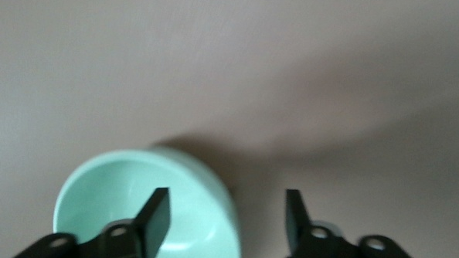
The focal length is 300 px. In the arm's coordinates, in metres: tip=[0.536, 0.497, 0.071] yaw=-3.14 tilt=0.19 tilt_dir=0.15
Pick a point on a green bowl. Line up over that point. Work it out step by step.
Green bowl: at (100, 201)
Going straight down, the gripper lands at: (251, 158)
Gap right in the picture: about -0.116 m
Gap up in the picture: about -0.032 m
Picture right, in the arm's axes = (cos(yaw), sin(yaw)) = (cos(-3.14), sin(-3.14)) = (-1.000, -0.002)
Picture up, in the arm's axes = (-sin(yaw), cos(yaw)) = (0.002, -1.000)
Move = gap right * picture right + gap up * picture up = -0.116 * (-1.000, -0.002) + (-0.032) * (0.002, -1.000) = (0.116, 0.032) m
Target = tip + move = (0.536, 0.497) + (0.116, 0.032) = (0.652, 0.529) m
Length of the move = sqrt(0.116^2 + 0.032^2) = 0.120 m
Lined up to begin with (within 0.02 m)? 0.120 >= 0.02, so no
